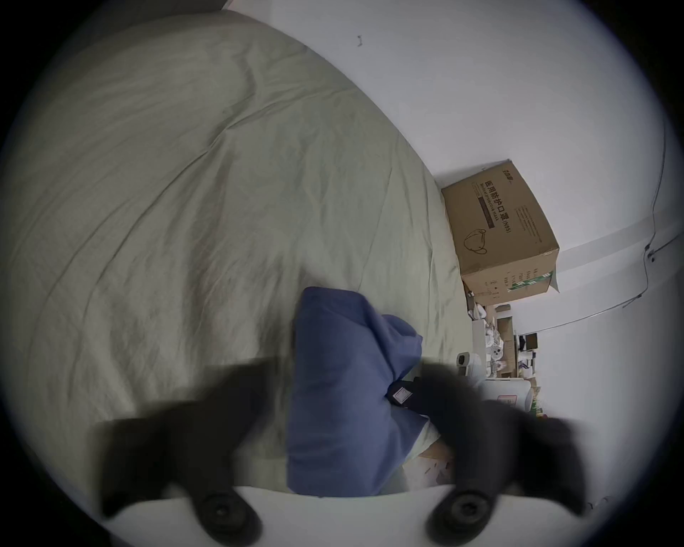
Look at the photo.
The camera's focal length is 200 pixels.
measured depth of pixel (x=257, y=300) ... 17 centimetres
pixel (x=402, y=409) camera range ... 21 centimetres
camera distance difference pixel (x=461, y=239) vs pixel (x=321, y=269) ... 66 centimetres
estimated depth of pixel (x=351, y=206) ... 30 centimetres
pixel (x=426, y=142) camera distance ... 84 centimetres
pixel (x=459, y=217) camera range ... 94 centimetres
